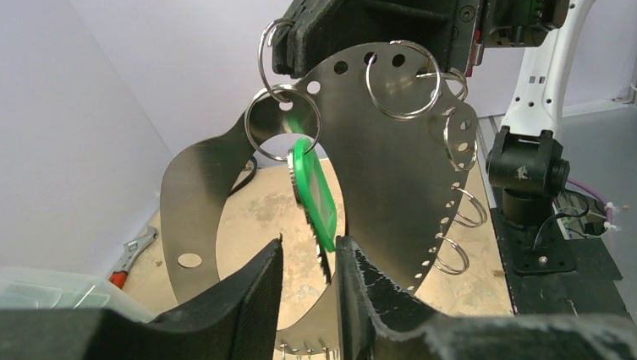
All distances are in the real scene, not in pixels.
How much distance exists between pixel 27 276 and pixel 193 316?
1.483 feet

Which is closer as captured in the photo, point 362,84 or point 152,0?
point 362,84

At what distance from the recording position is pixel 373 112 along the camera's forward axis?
112 millimetres

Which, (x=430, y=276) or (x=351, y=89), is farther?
(x=430, y=276)

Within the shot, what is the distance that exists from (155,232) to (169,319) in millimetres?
787

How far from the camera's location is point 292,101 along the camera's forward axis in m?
0.108

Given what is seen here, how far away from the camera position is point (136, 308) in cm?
41.3

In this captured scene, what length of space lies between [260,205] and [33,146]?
1.352 feet

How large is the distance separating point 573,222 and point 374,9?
50.1 cm

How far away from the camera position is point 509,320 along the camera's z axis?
33 millimetres

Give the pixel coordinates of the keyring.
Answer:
(368,79)

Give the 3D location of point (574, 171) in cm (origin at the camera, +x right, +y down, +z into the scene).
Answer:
(40.6, -1.4, 55.5)

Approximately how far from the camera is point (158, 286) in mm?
654

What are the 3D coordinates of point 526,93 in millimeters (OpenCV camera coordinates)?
(248, -103, 421)

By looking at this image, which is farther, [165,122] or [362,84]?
[165,122]

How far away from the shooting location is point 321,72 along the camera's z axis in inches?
4.31

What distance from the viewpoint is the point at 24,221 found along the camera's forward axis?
2.053ft

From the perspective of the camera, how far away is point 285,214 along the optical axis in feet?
2.320
